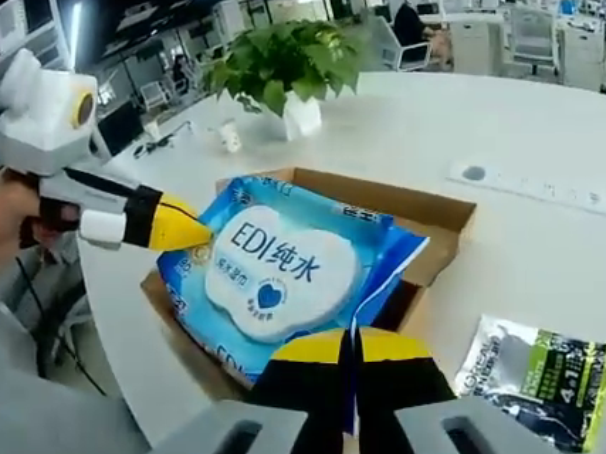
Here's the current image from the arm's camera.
The 3D distance between the spot at pixel (232,298) and the spot at pixel (361,0) comes to six thousand one hundred seventy-nine millimetres.
The z-distance from the camera to the spot at pixel (470,363) is two hundred thirty-one millimetres.
The spot at pixel (239,119) lies at roughly one thousand thirty-seven millimetres from the camera.
From the viewpoint of this photo, the spot at pixel (598,129) is three hundred eighty-five millimetres away.
